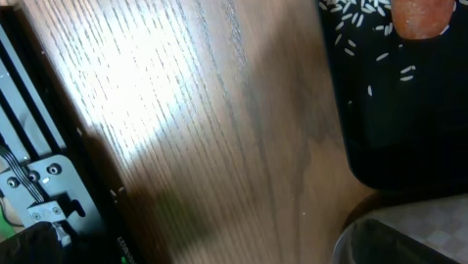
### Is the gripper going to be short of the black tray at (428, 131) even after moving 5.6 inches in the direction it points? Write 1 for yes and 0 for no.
0

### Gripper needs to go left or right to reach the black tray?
right

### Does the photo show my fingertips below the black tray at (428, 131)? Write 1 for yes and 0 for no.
1

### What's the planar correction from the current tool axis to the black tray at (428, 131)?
right by 5.8 inches / down by 0.9 inches

